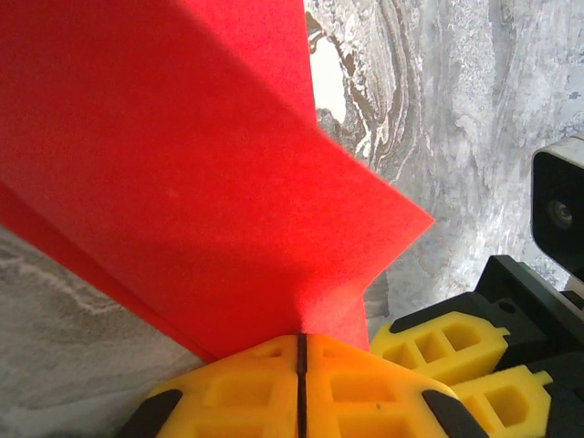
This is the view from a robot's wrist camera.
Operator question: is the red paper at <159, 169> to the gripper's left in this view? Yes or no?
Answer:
yes
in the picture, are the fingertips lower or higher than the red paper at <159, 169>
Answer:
In the picture, the fingertips appear lower than the red paper at <159, 169>.
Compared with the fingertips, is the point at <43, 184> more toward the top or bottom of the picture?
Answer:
The point at <43, 184> is nearer the top of the picture than the fingertips.
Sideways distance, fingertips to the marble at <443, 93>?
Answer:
Something like 5.9 cm to the right.
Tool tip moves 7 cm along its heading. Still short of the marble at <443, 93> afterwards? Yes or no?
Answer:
yes
